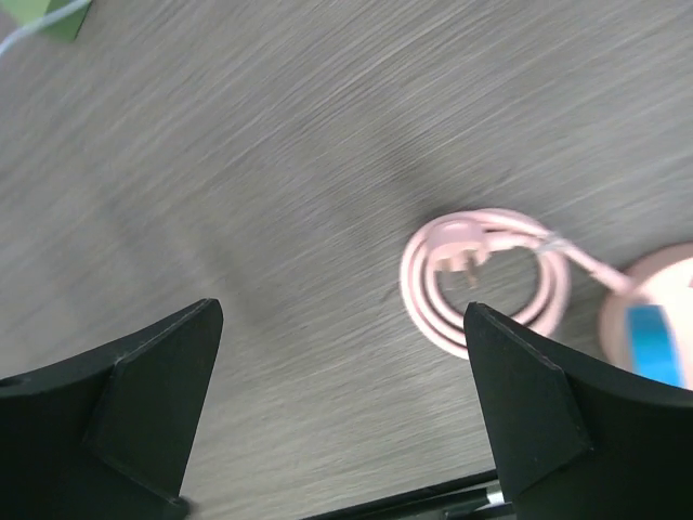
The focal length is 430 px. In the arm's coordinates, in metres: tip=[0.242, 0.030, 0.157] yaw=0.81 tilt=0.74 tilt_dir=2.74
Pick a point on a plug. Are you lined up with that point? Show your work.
Plug: pixel (456, 243)
Where the gripper would land, going straight down: (410, 248)
Gap right in the picture ≈ 0.031 m
Gap up in the picture ≈ 0.007 m
Picture right, in the arm's axes = (cos(yaw), sin(yaw)) = (cos(0.81), sin(0.81)) = (0.689, 0.724)
Picture up, in the arm's axes = (-sin(yaw), cos(yaw)) = (-0.724, 0.689)
Move = gap right × picture right + gap up × picture up = 0.031 × (0.689, 0.724) + 0.007 × (-0.724, 0.689) = (0.016, 0.027) m
New position = tip + move = (0.242, 0.030) + (0.016, 0.027) = (0.258, 0.057) m
Length of the move = √(0.016² + 0.027²) = 0.031 m
Lined up (within 0.02 m)? 0.031 ≥ 0.02, so no
